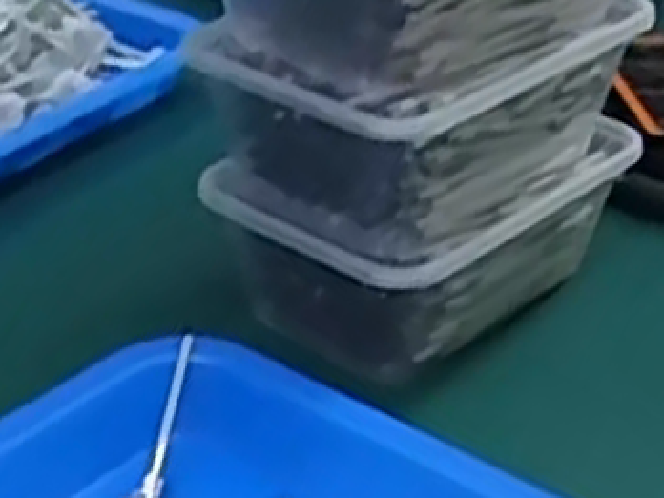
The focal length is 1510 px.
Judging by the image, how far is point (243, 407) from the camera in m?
0.54

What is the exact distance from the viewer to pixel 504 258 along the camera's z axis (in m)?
0.64

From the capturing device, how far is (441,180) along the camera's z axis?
21.69 inches

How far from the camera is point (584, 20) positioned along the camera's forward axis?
0.61 metres

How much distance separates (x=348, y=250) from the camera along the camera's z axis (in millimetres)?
560

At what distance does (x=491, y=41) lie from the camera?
0.56 m

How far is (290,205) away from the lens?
22.81 inches

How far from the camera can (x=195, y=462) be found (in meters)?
0.54

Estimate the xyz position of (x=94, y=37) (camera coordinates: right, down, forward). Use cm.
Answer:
(-11.6, -10.4, 75.2)

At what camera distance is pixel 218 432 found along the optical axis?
1.768 ft

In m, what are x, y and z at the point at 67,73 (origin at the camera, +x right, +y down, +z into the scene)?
(-0.129, -0.085, 0.747)

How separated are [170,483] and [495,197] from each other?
0.17m

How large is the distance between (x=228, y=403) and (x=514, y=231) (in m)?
0.15

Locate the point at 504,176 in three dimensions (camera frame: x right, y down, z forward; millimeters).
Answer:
(69, -29, 602)

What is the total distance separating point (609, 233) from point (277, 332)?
0.20 m

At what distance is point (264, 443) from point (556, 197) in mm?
184
